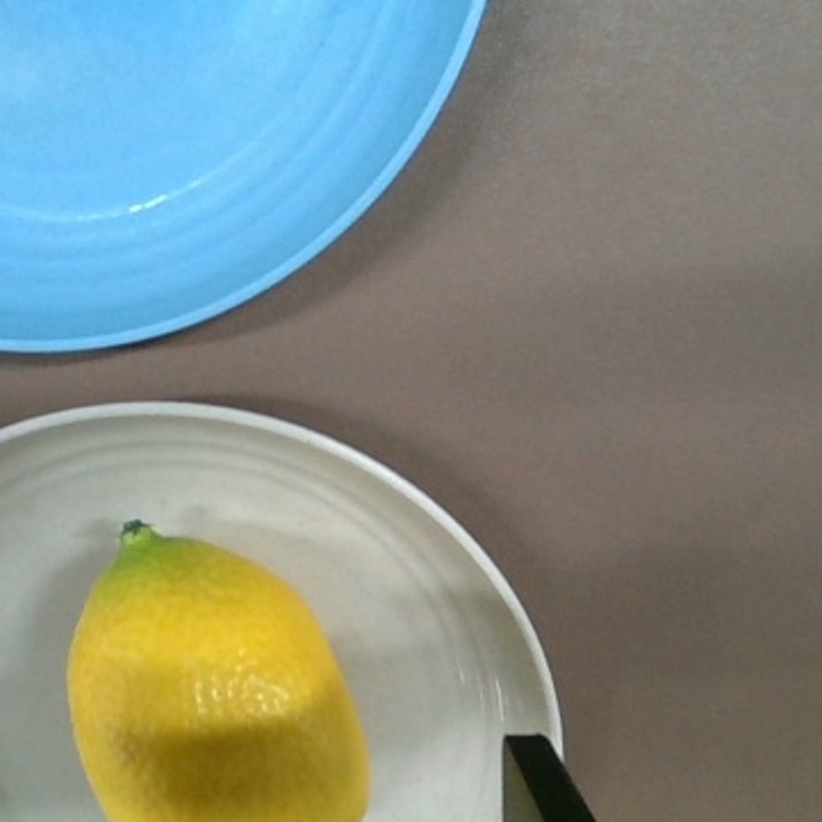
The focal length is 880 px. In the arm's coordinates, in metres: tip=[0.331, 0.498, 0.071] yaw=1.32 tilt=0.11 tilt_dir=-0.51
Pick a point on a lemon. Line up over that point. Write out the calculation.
Lemon: pixel (215, 720)
Spot straight below the gripper: (250, 719)
Offset right in the image ≈ -0.007 m
Offset up in the image ≈ 0.000 m
Image right, in the arm's axes = (cos(yaw), sin(yaw)) = (cos(1.32), sin(1.32)) = (0.248, 0.969)
Image up, in the arm's axes = (-sin(yaw), cos(yaw)) = (-0.969, 0.248)
Move = offset right × image right + offset up × image up = -0.007 × (0.248, 0.969) + 0.000 × (-0.969, 0.248) = (-0.002, -0.007) m
Target = tip + move = (0.331, 0.498) + (-0.002, -0.007) = (0.329, 0.491) m
Length of the move = √((-0.002)² + (-0.007)²) = 0.007 m
Lined up already (within 0.02 m)? 0.007 < 0.02, so yes
